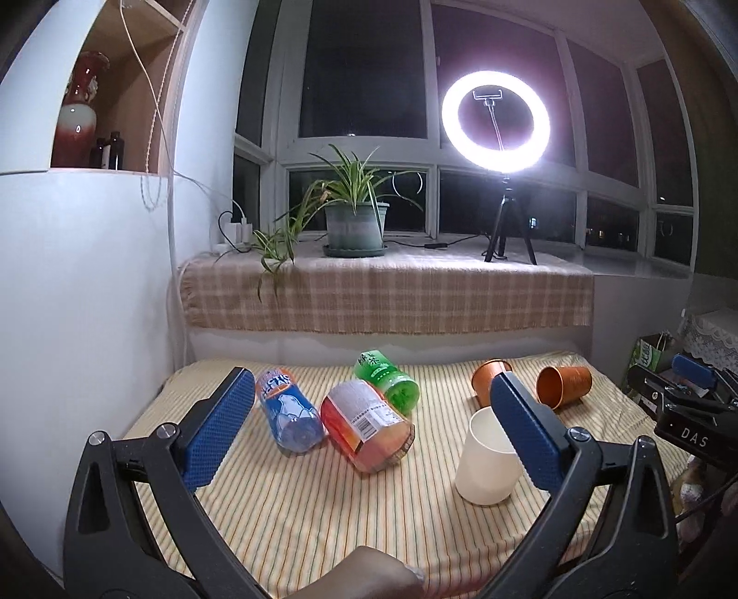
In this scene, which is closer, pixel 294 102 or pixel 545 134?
pixel 545 134

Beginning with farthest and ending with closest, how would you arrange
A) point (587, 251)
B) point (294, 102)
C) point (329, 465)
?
point (587, 251) → point (294, 102) → point (329, 465)

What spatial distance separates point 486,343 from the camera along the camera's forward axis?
545mm

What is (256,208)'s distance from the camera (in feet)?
3.670

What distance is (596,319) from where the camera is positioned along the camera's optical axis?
1.787 ft

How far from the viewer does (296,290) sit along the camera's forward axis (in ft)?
1.672

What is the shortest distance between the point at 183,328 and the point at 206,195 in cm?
33.1

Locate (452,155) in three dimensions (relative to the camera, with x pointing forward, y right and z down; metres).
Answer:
(1.120, 0.365, -0.608)

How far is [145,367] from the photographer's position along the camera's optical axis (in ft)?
1.288

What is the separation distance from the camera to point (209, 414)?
72 mm

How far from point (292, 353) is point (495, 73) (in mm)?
775

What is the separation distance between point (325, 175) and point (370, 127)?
29.4 cm

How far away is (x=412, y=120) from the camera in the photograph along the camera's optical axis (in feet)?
3.601

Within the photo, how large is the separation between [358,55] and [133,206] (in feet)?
4.057

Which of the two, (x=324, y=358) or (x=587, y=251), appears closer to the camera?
(x=324, y=358)

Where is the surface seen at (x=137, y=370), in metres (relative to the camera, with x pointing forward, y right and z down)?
(0.369, -0.419, 0.141)

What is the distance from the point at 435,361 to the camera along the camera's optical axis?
21.75 inches

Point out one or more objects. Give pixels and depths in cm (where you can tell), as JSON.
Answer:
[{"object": "copper cup", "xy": [489, 378]}, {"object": "blue-labelled bottle", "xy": [288, 413], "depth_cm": 30.0}, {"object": "striped tablecloth", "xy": [323, 516], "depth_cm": 21.4}, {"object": "red-orange bottle", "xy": [367, 426], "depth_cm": 26.7}, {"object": "white cup", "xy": [485, 461], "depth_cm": 20.5}, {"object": "green bottle", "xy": [388, 378], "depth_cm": 37.9}]
